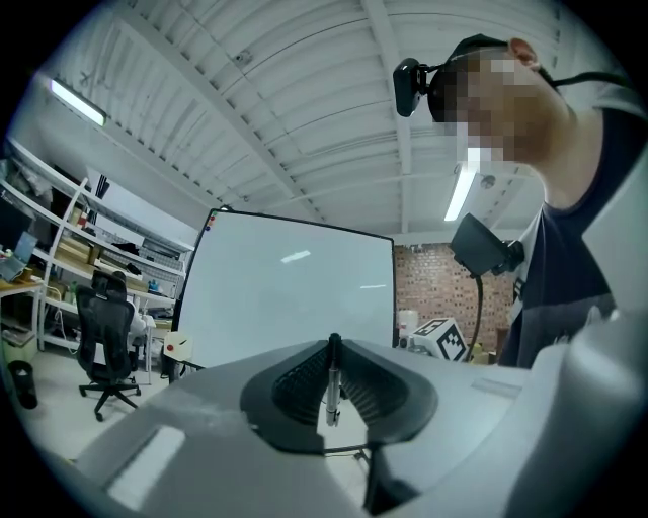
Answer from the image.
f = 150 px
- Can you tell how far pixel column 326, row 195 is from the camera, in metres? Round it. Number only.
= 2.18
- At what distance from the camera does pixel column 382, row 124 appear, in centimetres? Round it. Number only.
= 112
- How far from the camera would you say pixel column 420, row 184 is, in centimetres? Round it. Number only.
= 170
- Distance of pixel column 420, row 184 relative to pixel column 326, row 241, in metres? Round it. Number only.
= 1.74
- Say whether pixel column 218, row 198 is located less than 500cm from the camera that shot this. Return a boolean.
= true
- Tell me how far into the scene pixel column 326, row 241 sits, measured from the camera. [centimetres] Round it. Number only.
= 84
